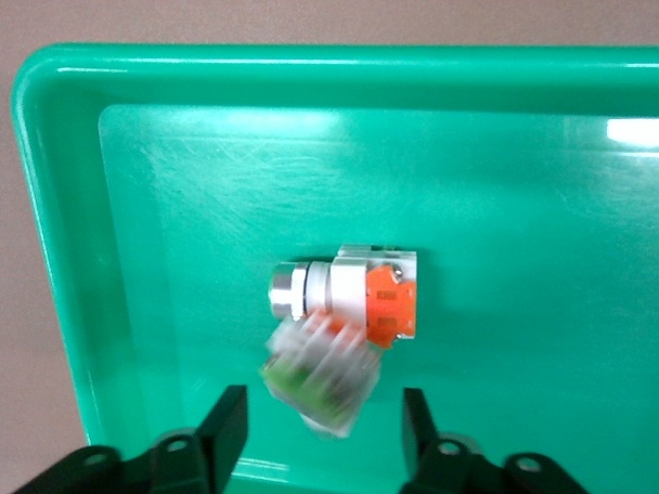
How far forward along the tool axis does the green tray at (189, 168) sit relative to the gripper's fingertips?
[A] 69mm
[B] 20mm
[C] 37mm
[C]
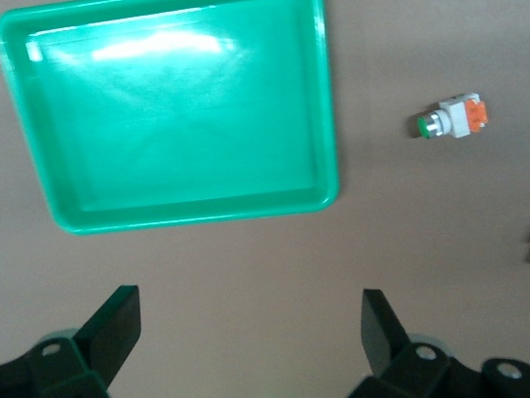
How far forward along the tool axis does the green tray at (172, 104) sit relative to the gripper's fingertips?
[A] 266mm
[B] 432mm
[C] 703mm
[A]
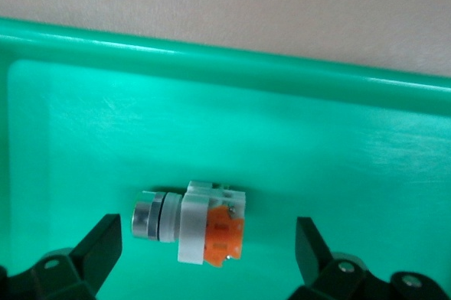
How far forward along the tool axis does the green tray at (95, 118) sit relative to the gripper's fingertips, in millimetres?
19mm
